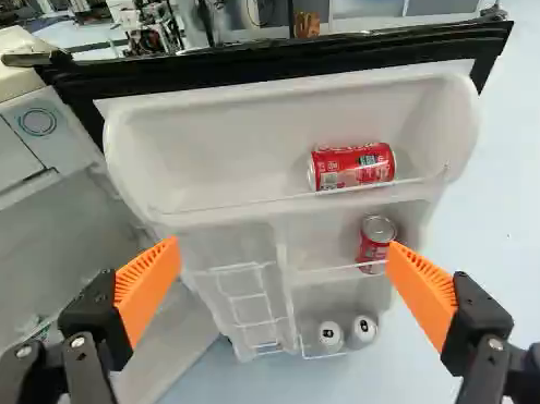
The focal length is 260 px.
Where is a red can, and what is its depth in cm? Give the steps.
Location: (355, 166)
Edges: (312, 170), (394, 162)
Span in pixels = sqrt((394 - 312)^2 + (170 - 162)^2) = 82 px
Actual span: about 9.8 cm
Depth = focal length * actual span / span in pixels = 260 * 9.8 / 82 = 31.1 cm
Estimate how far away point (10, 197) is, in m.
0.355
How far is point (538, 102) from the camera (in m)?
1.654
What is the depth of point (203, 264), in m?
0.378
